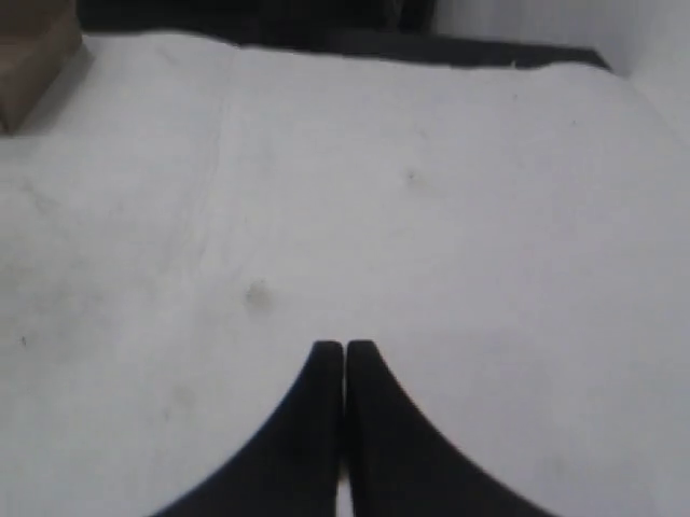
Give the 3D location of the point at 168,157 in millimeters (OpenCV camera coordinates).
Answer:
(-126, -54, 377)

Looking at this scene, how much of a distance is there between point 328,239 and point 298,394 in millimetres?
239

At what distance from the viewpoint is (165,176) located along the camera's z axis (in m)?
0.36

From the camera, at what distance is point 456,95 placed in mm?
478

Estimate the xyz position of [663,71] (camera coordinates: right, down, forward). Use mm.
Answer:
(294, -150, 493)

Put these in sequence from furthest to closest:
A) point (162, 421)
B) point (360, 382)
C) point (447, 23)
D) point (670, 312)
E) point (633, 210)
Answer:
point (447, 23), point (633, 210), point (670, 312), point (162, 421), point (360, 382)

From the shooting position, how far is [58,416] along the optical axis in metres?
0.24

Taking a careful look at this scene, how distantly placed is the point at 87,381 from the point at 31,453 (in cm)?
3.7

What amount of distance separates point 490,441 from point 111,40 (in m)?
0.47

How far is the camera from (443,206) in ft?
1.19

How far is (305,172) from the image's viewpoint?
1.237ft

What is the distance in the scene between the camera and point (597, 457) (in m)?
0.24

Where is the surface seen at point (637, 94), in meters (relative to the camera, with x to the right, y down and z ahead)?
(0.281, -0.135, 0.514)

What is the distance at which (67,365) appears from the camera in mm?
255

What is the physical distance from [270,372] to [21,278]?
14.9cm

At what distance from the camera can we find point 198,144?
0.39 metres

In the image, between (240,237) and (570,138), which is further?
(570,138)

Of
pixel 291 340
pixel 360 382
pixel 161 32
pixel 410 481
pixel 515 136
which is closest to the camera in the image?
pixel 410 481

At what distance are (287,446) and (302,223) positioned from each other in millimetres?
266

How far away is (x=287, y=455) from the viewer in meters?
0.07

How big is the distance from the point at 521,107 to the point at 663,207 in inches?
5.78

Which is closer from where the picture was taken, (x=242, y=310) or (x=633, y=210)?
(x=242, y=310)

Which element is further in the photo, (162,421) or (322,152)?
(322,152)
